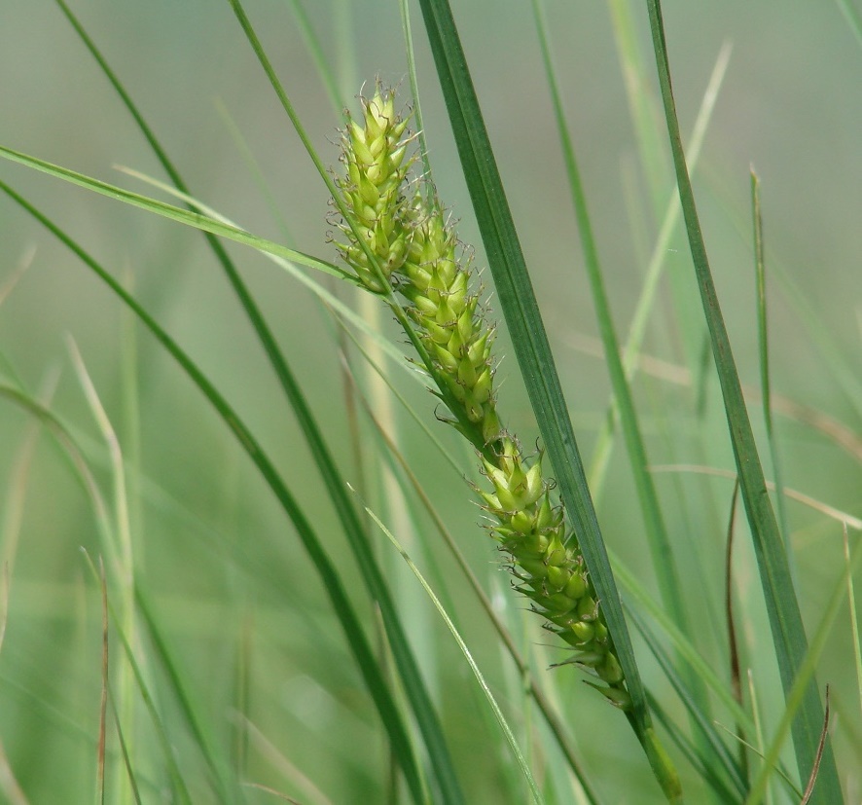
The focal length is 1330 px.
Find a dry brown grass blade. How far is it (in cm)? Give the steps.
Pixel: (731, 627)
Edge pixels: (734, 484), (745, 776)
Size in pixels = √((745 - 734)² + (776 - 484)²) = 292 px
Real size ≈ 2.8 cm
Distance from the camera = focal length · real size / size in pixels = 1330 · 2.8 / 292 = 12.8 cm
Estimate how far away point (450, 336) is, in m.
0.096
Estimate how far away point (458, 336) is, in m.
0.096
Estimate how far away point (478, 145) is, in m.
0.090
